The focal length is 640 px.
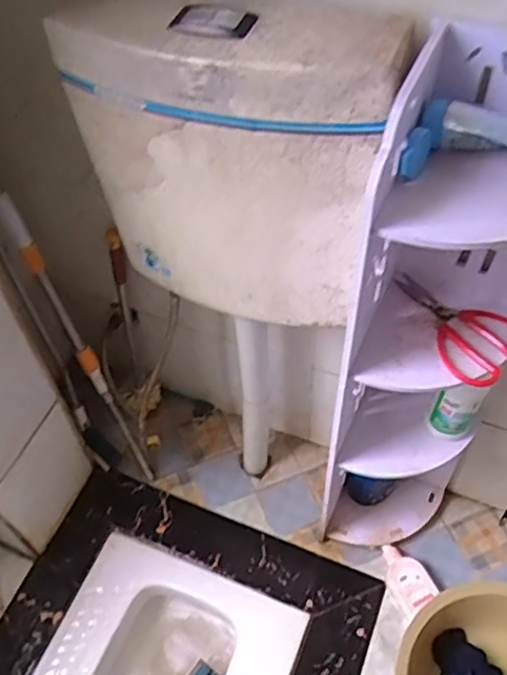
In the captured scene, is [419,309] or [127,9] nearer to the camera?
[127,9]

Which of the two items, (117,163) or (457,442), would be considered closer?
(117,163)

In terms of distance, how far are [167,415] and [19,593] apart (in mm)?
450

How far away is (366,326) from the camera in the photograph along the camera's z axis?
2.605ft

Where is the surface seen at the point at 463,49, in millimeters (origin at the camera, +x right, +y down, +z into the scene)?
(200, -274, 613)

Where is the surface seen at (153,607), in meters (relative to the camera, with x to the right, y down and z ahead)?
(-0.197, 0.529, 1.263)

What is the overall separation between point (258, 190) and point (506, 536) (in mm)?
892

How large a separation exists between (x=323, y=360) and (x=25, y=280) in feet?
1.749

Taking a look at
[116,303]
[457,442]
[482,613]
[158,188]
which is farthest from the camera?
[116,303]

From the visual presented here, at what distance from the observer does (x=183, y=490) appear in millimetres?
1313

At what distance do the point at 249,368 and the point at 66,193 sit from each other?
1.386 ft

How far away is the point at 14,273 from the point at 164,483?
51.8 cm

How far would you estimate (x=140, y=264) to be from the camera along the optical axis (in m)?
0.916

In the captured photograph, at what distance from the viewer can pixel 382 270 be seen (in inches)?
28.75

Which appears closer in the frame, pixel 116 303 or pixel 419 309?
pixel 419 309

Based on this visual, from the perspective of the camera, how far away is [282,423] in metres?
1.390

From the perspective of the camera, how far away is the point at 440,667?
1.105 meters

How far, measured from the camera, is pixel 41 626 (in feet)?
3.857

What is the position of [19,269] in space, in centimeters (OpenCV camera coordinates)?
(-40.2, -11.7, 109.7)

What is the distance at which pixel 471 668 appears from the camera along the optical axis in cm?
108.4

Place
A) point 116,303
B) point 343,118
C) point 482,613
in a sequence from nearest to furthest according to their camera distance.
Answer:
1. point 343,118
2. point 482,613
3. point 116,303

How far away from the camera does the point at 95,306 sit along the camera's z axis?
126.1 centimetres

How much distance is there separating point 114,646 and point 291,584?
0.356m
